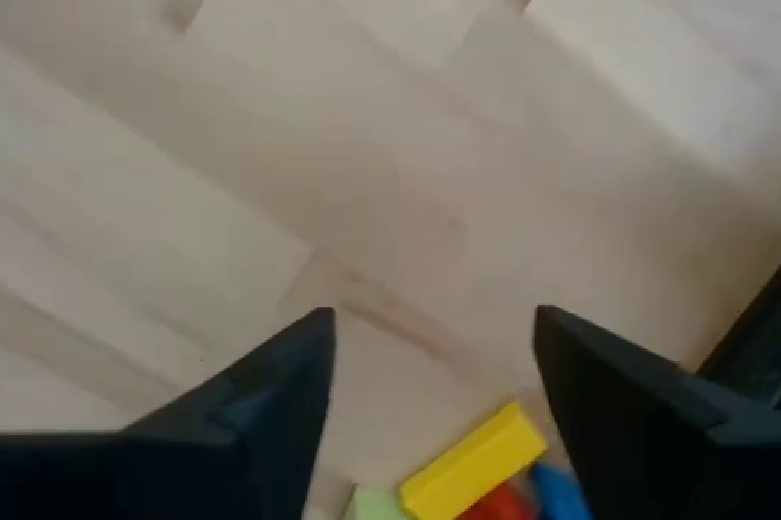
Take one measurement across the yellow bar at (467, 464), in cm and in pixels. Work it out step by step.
Real size ≈ 2.8 cm
Opposite edges: (454, 446), (488, 492)
Size in the image = sqrt((488 - 454)^2 + (492 - 446)^2) = 57 px
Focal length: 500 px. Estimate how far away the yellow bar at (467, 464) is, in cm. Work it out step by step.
Distance from the camera = focal length * real size / size in the image = 500 * 2.8 / 57 = 24.6 cm
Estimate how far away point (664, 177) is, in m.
0.242
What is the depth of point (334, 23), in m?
0.213
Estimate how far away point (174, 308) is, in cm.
23.4
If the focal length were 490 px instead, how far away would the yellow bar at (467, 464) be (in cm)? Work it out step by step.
Distance from the camera = focal length * real size / size in the image = 490 * 2.8 / 57 = 24.1 cm
